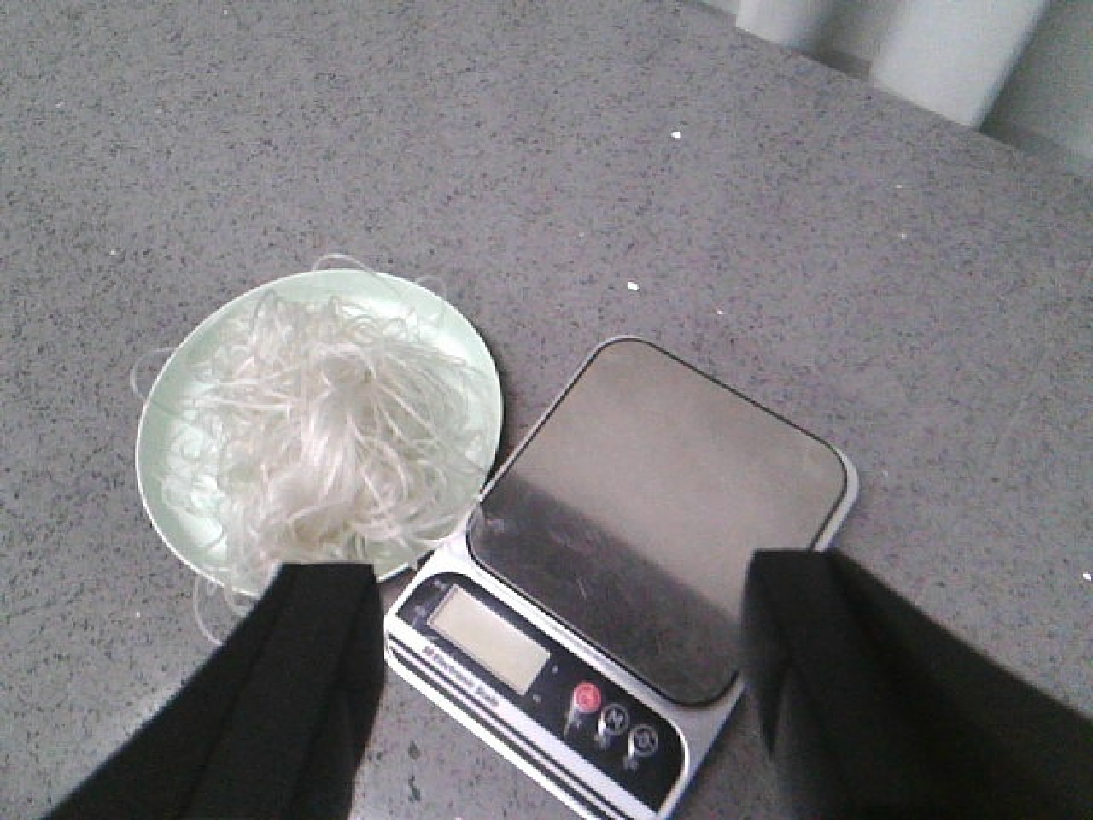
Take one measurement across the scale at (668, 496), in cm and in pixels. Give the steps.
Actual size: about 19.6 cm
Opposite edges: (505, 757), (720, 384)
Size in the image = sqrt((720 - 505)^2 + (757 - 384)^2) = 431 px
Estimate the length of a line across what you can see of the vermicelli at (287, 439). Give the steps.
Actual size: about 15.4 cm
Opposite edges: (183, 439), (480, 439)
Size in the image = 480 - 183 = 297 px
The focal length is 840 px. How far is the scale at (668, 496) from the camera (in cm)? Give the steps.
Distance = focal length * actual size / size in the image = 840 * 19.6 / 431 = 38.2 cm
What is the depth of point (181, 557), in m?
0.400
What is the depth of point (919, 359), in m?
0.457
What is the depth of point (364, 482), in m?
0.371
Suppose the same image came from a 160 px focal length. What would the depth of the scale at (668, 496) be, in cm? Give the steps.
Distance = focal length * actual size / size in the image = 160 * 19.6 / 431 = 7.3 cm
